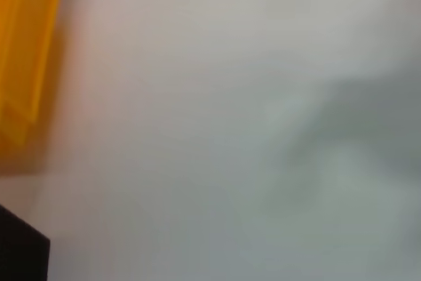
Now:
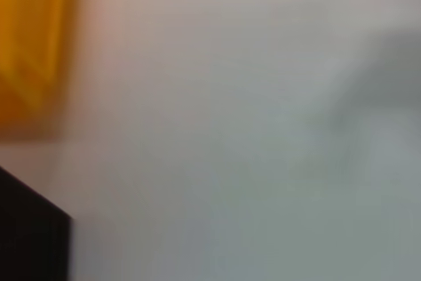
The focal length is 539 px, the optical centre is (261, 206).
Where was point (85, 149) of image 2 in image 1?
[63, 180]
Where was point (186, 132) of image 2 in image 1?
[152, 164]
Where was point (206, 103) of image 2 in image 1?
[171, 139]
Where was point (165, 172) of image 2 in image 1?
[133, 199]
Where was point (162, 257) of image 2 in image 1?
[127, 274]
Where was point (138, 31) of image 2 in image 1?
[114, 78]
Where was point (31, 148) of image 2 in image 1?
[16, 180]
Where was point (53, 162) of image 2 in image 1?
[35, 192]
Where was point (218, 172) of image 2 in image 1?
[180, 198]
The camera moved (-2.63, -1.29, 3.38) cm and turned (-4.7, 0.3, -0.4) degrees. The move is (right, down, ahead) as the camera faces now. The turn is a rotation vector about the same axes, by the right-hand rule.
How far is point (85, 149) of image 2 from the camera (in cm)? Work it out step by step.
Same point in image 1: (63, 180)
Lens distortion: small
Corrected for the turn = (63, 180) rotated by (4.7, -0.3, 0.4) degrees = (59, 134)
Parallax in x = 59 - 85 = -26 px
Pixels from centre = 59 - 261 = -202 px
Depth = (focal length * move right - pixels from centre * move ahead) / parallax = (539 * (-2.63) - (-202) * 3.38) / (-26) = (-1417.57 - (-682.76)) / (-26) = -734.81 / (-26) = 28.3 cm
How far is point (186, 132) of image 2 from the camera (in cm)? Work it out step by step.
Same point in image 1: (152, 164)
Lens distortion: small
Corrected for the turn = (152, 164) rotated by (4.7, -0.3, 0.4) degrees = (148, 118)
Parallax in x = 148 - 186 = -38 px
Pixels from centre = 148 - 261 = -113 px
Depth = (focal length * move right - pixels from centre * move ahead) / parallax = (539 * (-2.63) - (-113) * 3.38) / (-38) = (-1417.57 - (-381.94)) / (-38) = -1035.63 / (-38) = 27.3 cm
